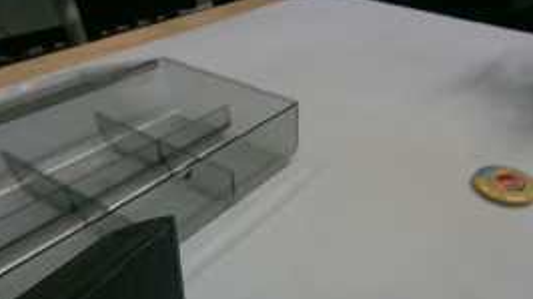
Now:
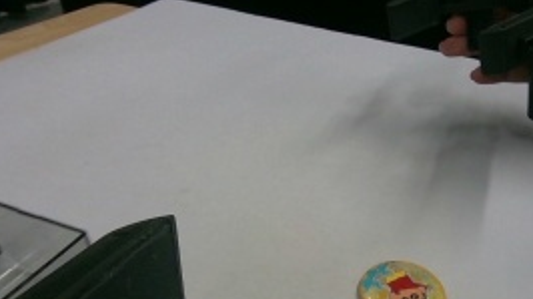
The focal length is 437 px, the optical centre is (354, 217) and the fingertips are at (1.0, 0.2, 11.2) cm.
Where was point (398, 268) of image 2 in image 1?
[503, 169]
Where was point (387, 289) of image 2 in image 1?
[494, 179]
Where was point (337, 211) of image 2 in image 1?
[455, 133]
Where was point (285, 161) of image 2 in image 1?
[413, 101]
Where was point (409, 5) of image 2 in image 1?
out of view
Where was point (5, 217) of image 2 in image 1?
[239, 96]
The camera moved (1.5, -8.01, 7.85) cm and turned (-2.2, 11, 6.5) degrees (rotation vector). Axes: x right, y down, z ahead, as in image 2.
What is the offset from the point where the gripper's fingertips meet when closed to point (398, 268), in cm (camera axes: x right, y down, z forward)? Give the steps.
In image 1: (503, 169)
Lens distortion: small
Without the rotation = (503, 169) rotated by (2.2, -11, -6.5) degrees = (408, 143)
Parallax in y = 143 - 268 = -125 px
Pixels from centre = 143 - 217 = -74 px
Depth = (focal length * move down - pixels from centre * move ahead) / parallax = (437 * (-8.01) - (-74) * 7.85) / (-125) = (-3500.37 - (-580.9)) / (-125) = -2919.47 / (-125) = 23.4 cm
Right of the camera = (x - centre x) * depth / focal length = (398 - 354) * 23.4 / 437 = 2.4 cm
Down from the camera = (y - centre y) * depth / focal length = (268 - 217) * 23.4 / 437 = 2.7 cm
Offset = (right, down, depth) - fingertips = (2.4, 2.7, 23.4) - (1.0, 0.2, 11.2) = (1.4, 2.5, 12.2) cm
Between the fingers? no
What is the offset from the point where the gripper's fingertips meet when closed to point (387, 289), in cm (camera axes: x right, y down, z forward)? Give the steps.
In image 1: (494, 179)
Lens distortion: small
Without the rotation = (494, 179) rotated by (2.2, -11, -6.5) degrees = (401, 153)
Parallax in y = 153 - 289 = -136 px
Pixels from centre = 153 - 217 = -64 px
Depth = (focal length * move down - pixels from centre * move ahead) / parallax = (437 * (-8.01) - (-64) * 7.85) / (-136) = (-3500.37 - (-502.4)) / (-136) = -2997.97 / (-136) = 22.0 cm
Right of the camera = (x - centre x) * depth / focal length = (387 - 354) * 22.0 / 437 = 1.7 cm
Down from the camera = (y - centre y) * depth / focal length = (289 - 217) * 22.0 / 437 = 3.6 cm
Offset = (right, down, depth) - fingertips = (1.7, 3.6, 22.0) - (1.0, 0.2, 11.2) = (0.7, 3.4, 10.8) cm
Between the fingers? no
